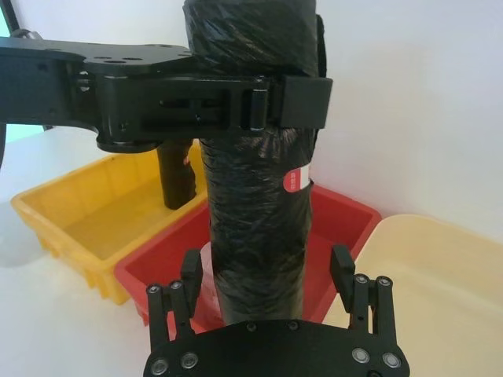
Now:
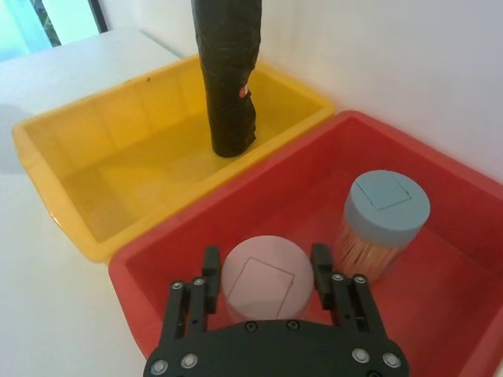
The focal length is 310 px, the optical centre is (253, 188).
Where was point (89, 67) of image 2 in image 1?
[48, 156]
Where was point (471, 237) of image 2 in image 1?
[340, 232]
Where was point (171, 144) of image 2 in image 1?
[132, 205]
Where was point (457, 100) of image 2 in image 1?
[314, 154]
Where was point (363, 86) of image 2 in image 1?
hidden
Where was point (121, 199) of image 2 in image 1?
[97, 247]
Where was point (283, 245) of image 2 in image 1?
hidden
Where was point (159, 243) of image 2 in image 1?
[145, 255]
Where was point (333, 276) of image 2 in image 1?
on the gripper
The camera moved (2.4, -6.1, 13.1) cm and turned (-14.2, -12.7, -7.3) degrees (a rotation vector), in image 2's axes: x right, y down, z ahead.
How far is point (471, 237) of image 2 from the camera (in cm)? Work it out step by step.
Same point in image 1: (340, 232)
Lens distortion: small
Corrected for the turn = (340, 232) rotated by (14.2, 12.7, 7.3) degrees = (417, 171)
Disparity in y = 171 − 237 = -66 px
Pixels from centre = 171 − 188 = -17 px
Depth = (focal length × move down − pixels from centre × move ahead) / disparity = (310 × (-6.1) − (-17) × 13.1) / (-66) = (-1891 − (-222.7)) / (-66) = -1668.3 / (-66) = 25.3 cm
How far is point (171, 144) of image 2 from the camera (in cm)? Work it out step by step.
Same point in image 1: (132, 205)
Lens distortion: small
Corrected for the turn = (132, 205) rotated by (14.2, 12.7, 7.3) degrees = (208, 118)
Disparity in x = 208 − 171 = 37 px
Pixels from centre = 208 − 253 = -45 px
Depth = (focal length × move right − pixels from centre × move ahead) / disparity = (310 × 2.4 − (-45) × 13.1) / 37 = (744 − (-589.5)) / 37 = 1333.5 / 37 = 36.0 cm
